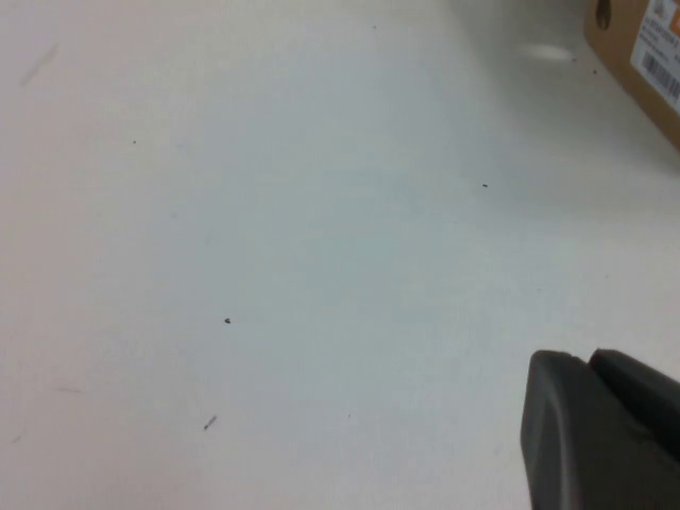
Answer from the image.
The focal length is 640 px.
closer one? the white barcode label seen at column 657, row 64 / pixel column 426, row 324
Pixel column 426, row 324.
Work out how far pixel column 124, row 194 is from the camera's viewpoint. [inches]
Approx. 13.4 in.
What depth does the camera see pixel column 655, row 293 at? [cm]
Approx. 30.4 cm.
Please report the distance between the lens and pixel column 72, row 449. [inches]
Approx. 9.0 in.
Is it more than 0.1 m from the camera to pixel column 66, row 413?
Yes.
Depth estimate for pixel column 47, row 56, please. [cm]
Approx. 44.9 cm.
